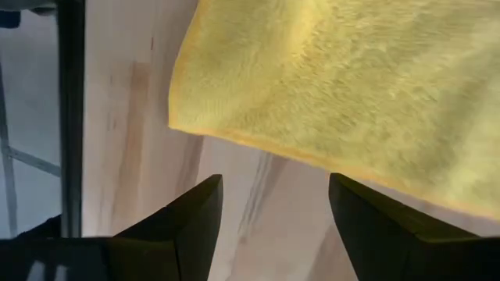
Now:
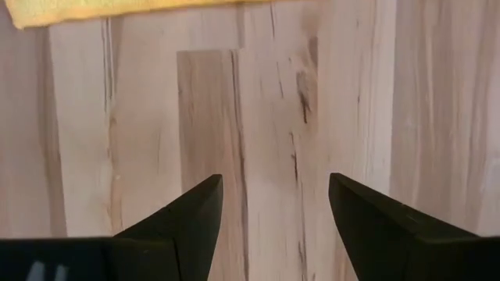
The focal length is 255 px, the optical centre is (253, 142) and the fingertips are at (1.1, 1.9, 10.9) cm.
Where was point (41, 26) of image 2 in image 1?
[196, 134]
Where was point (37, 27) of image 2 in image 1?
[192, 133]
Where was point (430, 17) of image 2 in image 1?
out of view
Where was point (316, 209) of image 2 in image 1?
out of view
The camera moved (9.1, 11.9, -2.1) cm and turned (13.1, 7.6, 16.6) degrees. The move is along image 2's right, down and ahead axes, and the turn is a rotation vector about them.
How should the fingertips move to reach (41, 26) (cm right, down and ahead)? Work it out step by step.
Match in image 1: (196, 134)
Lens distortion: small
Without the rotation = (196, 134) rotated by (-13.1, -7.6, -16.6) degrees = (166, 216)
Shift in y = 216 - 26 = 190 px
Pixels from centre = 216 - 142 = 74 px
Depth = (focal length × move down - pixels from centre × move ahead) / shift = (255 × 11.9 - 74 × (-2.1)) / 190 = (3034.5 - (-155.4)) / 190 = 3189.9 / 190 = 16.8 cm
Right of the camera ≈ -14.2 cm
Down from the camera ≈ -7.7 cm
From the fingertips = (right, down, depth) - fingertips = (-14.2, -7.7, 16.8) - (1.1, 1.9, 10.9) = (-15.3, -9.6, 5.9) cm
Between the fingers? no
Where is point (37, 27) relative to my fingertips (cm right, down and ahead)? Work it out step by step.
Match in image 1: (192, 133)
Lens distortion: small
Without the rotation = (192, 133) rotated by (-13.1, -7.6, -16.6) degrees = (162, 216)
Shift in y = 216 - 27 = 189 px
Pixels from centre = 216 - 142 = 74 px
Depth = (focal length × move down - pixels from centre × move ahead) / shift = (255 × 11.9 - 74 × (-2.1)) / 189 = (3034.5 - (-155.4)) / 189 = 3189.9 / 189 = 16.9 cm
Right of the camera ≈ -14.6 cm
Down from the camera ≈ -7.7 cm
From the fingertips = (right, down, depth) - fingertips = (-14.6, -7.7, 16.9) - (1.1, 1.9, 10.9) = (-15.7, -9.6, 6.0) cm
Between the fingers? no
